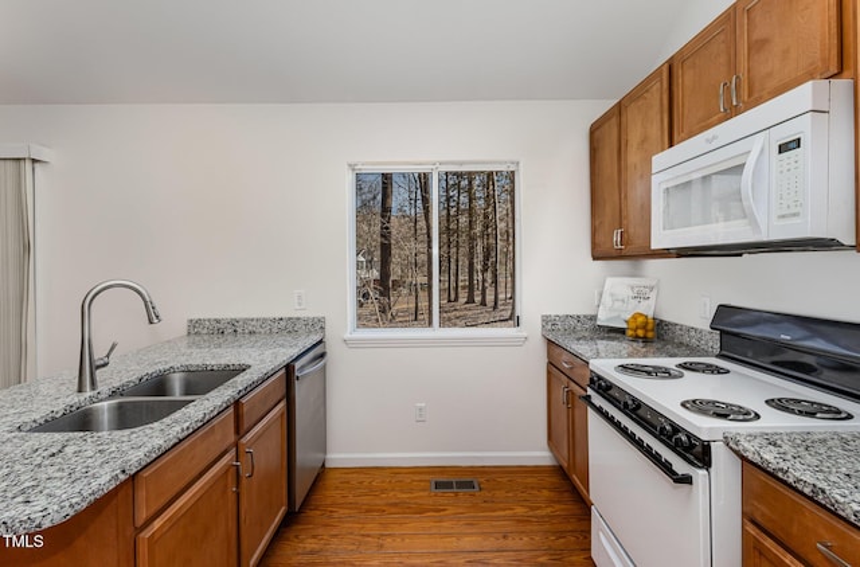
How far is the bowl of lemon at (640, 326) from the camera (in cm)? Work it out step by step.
Edges: (625, 326), (655, 326)
Physical span ≈ 17.9 cm
Span in pixels = 655 - 625 = 30 px
Focal length ≈ 420 px
Distance = focal length × physical span / span in pixels = 420 × 17.9 / 30 = 250.6 cm
